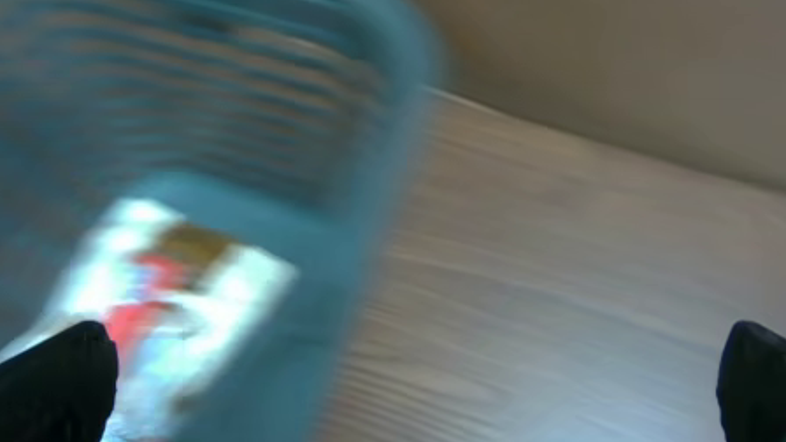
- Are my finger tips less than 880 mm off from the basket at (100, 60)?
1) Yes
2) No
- 1)
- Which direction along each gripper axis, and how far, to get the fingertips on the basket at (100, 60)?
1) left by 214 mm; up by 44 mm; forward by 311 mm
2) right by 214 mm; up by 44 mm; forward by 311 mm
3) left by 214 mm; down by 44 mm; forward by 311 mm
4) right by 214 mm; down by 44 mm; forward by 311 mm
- 3)
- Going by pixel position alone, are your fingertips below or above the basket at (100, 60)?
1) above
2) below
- 2)
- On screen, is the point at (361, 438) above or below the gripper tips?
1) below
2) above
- 1)
